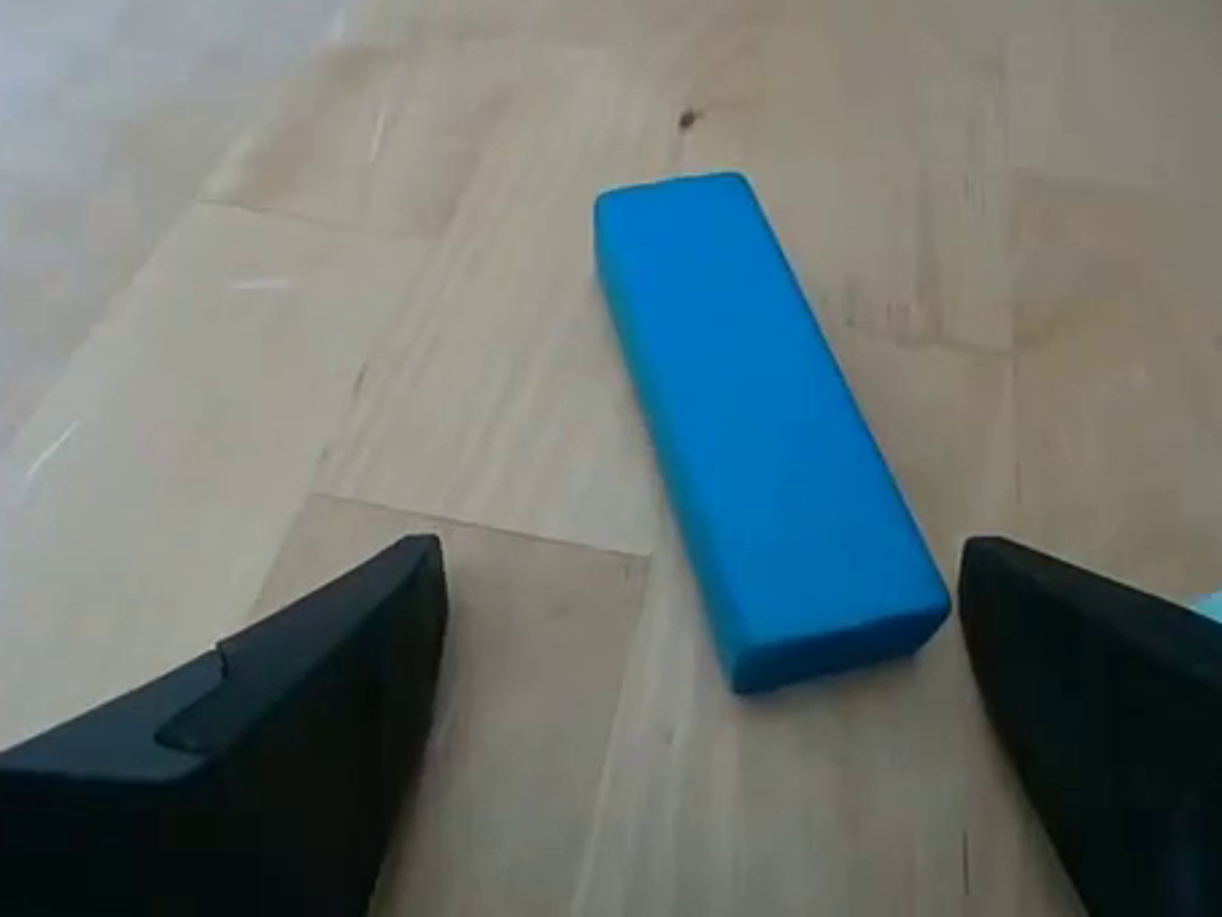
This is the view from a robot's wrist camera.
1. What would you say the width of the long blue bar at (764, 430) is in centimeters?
about 2.6 cm
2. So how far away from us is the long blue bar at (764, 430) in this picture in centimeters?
about 10.8 cm
